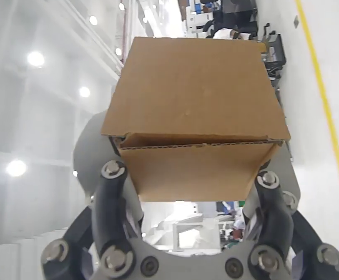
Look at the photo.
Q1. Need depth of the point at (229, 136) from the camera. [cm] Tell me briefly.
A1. 8 centimetres or so.

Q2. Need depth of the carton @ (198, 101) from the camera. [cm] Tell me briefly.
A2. 10 centimetres or so.

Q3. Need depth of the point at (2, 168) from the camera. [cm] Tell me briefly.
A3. 482 centimetres or so.

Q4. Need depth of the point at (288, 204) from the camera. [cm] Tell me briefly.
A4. 8 centimetres or so.

